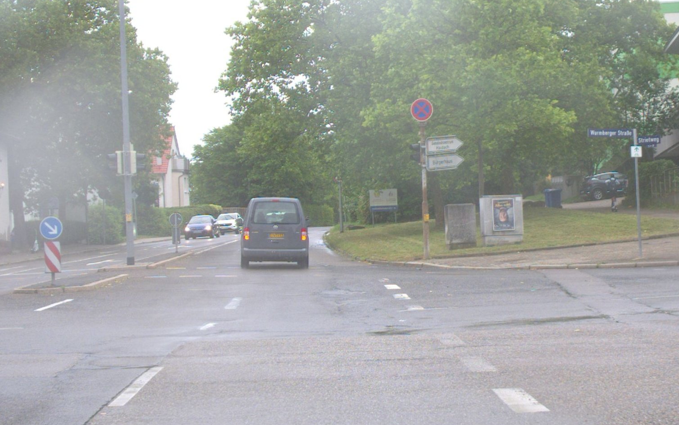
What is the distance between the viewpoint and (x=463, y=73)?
160 ft

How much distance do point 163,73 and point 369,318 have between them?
52.0m

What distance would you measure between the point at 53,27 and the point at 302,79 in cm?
1464

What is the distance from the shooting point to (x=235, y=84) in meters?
64.9

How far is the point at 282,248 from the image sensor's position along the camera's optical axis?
38663 mm

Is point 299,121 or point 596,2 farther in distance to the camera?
point 596,2

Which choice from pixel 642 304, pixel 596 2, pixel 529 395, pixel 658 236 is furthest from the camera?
pixel 596 2

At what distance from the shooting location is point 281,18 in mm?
59090

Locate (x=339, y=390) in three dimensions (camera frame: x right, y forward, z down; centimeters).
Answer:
(0, 1335, 153)

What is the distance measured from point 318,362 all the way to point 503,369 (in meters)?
2.21

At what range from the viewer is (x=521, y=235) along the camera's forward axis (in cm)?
4328

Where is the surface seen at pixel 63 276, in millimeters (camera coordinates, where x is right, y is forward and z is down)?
(-5239, 29401, 1216)

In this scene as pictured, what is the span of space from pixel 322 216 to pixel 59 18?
35.4 m

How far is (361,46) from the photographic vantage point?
60.3 m

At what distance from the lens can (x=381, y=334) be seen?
19.5 meters

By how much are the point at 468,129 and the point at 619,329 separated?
2950 centimetres

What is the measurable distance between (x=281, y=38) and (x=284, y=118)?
20.9 ft

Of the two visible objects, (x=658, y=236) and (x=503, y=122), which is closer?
(x=658, y=236)

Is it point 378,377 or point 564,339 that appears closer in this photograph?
point 378,377

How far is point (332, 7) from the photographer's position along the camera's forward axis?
61.3 meters

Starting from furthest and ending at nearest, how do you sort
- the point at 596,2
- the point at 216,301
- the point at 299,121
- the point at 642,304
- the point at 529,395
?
the point at 596,2 → the point at 299,121 → the point at 216,301 → the point at 642,304 → the point at 529,395

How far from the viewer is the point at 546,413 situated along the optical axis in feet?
37.5

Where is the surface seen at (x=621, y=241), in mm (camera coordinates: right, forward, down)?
(7779, 42485, 783)
